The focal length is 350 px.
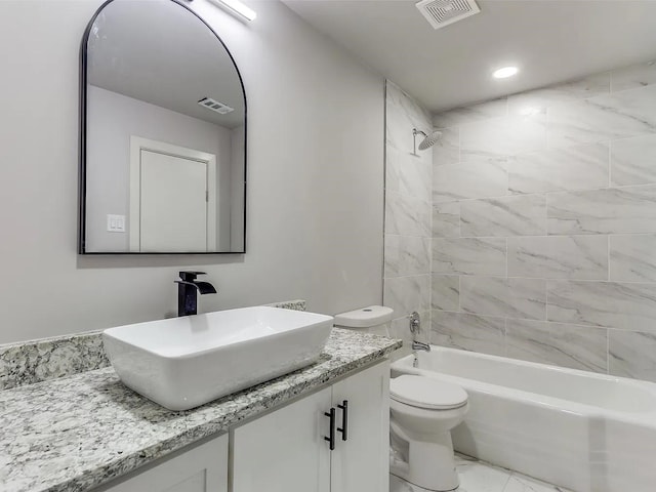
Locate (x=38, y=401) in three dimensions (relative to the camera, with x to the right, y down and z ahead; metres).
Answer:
(-0.68, 0.37, 0.82)

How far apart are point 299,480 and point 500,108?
2.88 metres

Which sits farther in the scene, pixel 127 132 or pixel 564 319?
pixel 564 319

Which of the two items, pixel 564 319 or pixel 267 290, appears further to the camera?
pixel 564 319

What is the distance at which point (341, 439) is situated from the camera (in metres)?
1.12

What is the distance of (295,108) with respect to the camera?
176cm

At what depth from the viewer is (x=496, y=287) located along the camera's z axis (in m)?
2.74

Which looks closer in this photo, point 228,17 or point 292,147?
point 228,17

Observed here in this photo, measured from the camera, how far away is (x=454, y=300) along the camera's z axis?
294 cm

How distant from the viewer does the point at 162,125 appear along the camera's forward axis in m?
1.27

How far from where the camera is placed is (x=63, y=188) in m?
1.02

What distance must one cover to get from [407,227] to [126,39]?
2092mm

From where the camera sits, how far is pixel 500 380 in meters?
2.53

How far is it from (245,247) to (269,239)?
0.47ft

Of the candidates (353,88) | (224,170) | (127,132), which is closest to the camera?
(127,132)

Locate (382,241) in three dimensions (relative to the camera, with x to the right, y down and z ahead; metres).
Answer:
(0.38, -0.03, 2.44)

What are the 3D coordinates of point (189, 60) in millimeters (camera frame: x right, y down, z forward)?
(-533, -710, 1340)

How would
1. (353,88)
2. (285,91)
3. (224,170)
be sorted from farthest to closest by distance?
(353,88) → (285,91) → (224,170)

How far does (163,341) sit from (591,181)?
2.76m

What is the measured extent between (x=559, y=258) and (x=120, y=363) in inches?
107

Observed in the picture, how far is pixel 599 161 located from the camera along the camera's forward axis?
7.78 feet

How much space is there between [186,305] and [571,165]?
8.73 feet

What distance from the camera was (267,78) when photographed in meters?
1.62
